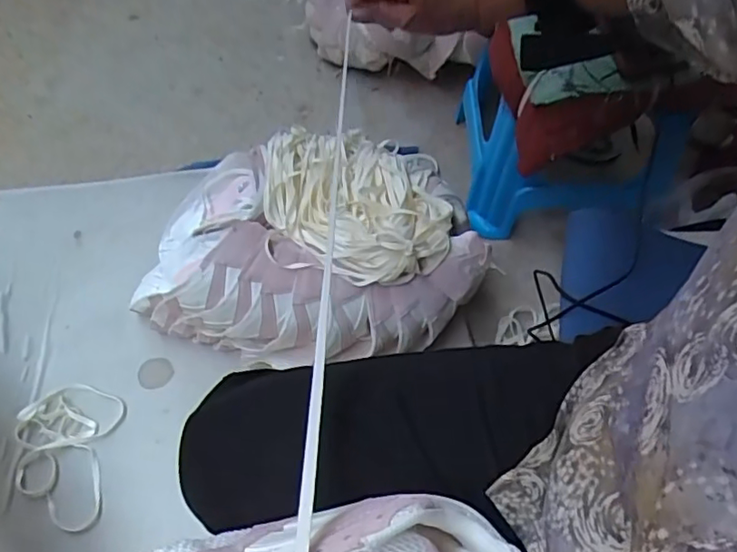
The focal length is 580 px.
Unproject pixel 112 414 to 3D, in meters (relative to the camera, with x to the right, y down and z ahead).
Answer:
(-0.355, 0.191, 0.801)

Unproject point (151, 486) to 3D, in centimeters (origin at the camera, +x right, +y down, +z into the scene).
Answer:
(-28.2, 27.3, 75.2)

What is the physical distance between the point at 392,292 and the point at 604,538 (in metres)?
0.451

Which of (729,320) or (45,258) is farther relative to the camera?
(45,258)

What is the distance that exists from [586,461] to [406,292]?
1.359 ft

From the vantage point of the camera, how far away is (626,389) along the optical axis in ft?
0.986

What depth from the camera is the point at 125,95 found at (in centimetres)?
113.9

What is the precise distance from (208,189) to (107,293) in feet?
0.751

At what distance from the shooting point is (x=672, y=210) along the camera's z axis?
862mm

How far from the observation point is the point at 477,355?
426 mm

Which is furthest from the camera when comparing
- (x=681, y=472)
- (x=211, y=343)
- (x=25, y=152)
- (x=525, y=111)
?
(x=25, y=152)

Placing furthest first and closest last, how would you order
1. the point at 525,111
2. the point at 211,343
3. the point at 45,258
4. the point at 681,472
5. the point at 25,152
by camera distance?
the point at 25,152 → the point at 45,258 → the point at 211,343 → the point at 525,111 → the point at 681,472

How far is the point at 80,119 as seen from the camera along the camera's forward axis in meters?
1.133

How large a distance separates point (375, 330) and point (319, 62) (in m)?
0.710

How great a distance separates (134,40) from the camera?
121.8cm

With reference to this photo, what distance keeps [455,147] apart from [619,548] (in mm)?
1016

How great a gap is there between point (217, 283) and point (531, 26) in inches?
18.31

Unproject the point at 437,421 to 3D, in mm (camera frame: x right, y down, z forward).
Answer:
(44, 94, 374)

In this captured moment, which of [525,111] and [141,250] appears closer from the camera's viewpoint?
[525,111]

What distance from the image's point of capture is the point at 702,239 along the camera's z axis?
1.948 feet

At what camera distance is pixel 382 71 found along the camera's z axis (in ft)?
3.766

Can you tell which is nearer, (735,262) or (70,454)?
(735,262)

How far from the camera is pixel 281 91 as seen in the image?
112.8 centimetres
